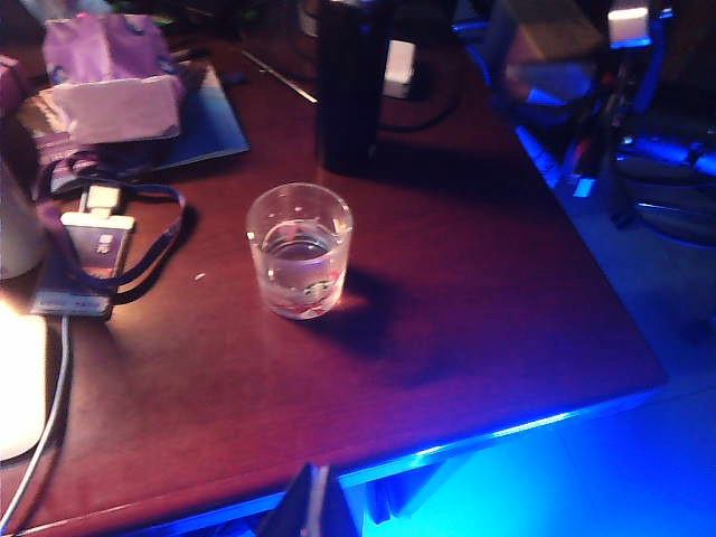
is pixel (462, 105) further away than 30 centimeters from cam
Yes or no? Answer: Yes
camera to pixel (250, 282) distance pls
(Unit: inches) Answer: 17.7
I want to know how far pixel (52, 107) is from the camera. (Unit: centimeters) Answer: 54.1
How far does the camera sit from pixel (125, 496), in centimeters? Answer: 35.0
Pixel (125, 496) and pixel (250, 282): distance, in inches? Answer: 7.3
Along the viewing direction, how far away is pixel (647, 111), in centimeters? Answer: 37.2
